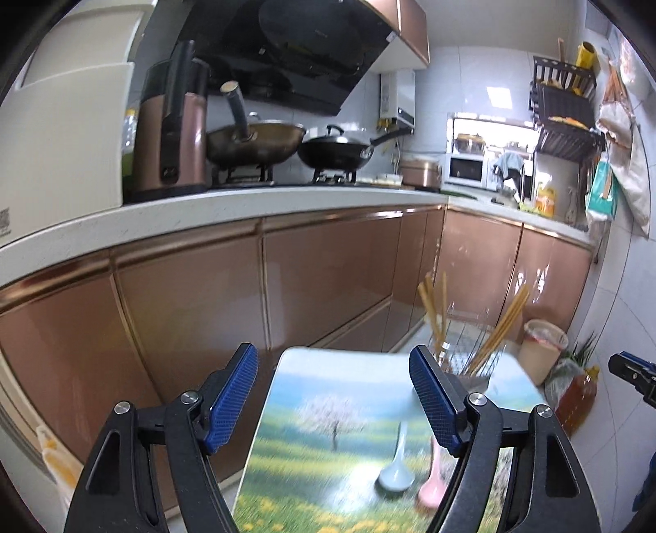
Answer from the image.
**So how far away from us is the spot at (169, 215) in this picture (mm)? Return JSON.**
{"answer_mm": 289}

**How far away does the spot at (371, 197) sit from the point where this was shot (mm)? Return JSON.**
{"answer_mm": 654}

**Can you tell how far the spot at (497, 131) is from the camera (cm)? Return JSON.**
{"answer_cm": 138.4}

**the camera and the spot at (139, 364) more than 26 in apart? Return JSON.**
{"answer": false}

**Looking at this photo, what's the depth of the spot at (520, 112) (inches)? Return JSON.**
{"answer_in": 45.3}

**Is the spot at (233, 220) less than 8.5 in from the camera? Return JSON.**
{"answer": false}

